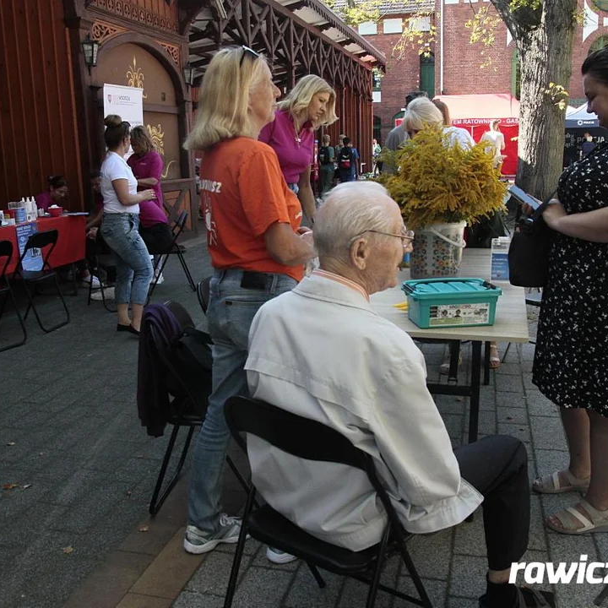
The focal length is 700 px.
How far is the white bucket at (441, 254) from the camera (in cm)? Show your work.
Edge pixels: (437, 223), (437, 278)
True span ≈ 24.2 cm
Apparent span = 278 − 223 = 55 px
Depth = focal length × true span ÷ apparent span = 700 × 24.2 ÷ 55 = 308.0 cm
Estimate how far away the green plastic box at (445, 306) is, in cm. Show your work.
Edge pixels: (406, 300), (501, 295)
True span ≈ 34.8 cm
Apparent span = √((501 − 406)² + (300 − 295)²) = 95 px
Depth = focal length × true span ÷ apparent span = 700 × 34.8 ÷ 95 = 256.4 cm
